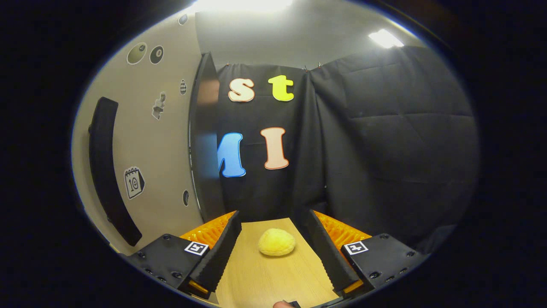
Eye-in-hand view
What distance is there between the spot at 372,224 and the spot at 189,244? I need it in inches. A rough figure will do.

43 inches

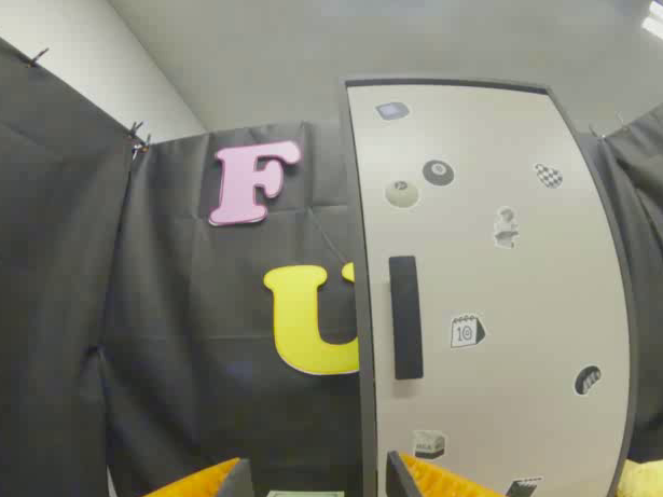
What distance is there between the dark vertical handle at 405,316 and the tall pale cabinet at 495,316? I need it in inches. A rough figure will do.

4 inches

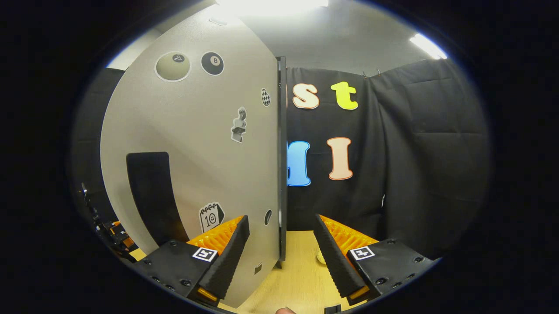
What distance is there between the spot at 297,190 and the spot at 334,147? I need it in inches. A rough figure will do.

16 inches

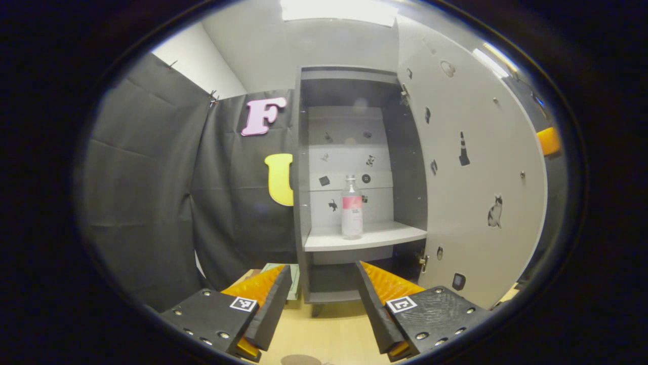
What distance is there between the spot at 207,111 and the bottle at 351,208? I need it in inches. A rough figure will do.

52 inches

